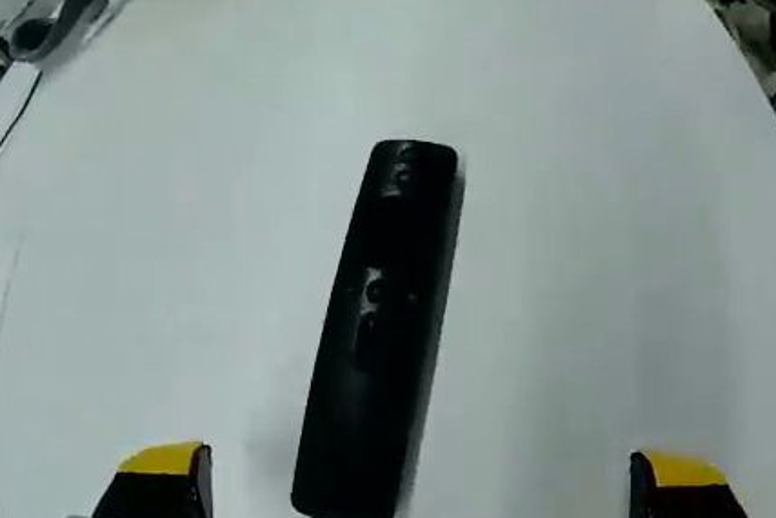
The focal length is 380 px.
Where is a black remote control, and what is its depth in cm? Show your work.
Position in the image: (378, 320)
Endpoints: (326, 321), (427, 344)
Apparent size = √((427 − 326)² + (344 − 321)²) = 104 px
Physical size ≈ 3.6 cm
Depth = focal length × physical size / apparent size = 380 × 3.6 / 104 = 13.2 cm
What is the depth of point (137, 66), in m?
0.220
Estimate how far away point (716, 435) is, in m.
0.119
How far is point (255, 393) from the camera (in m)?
0.135
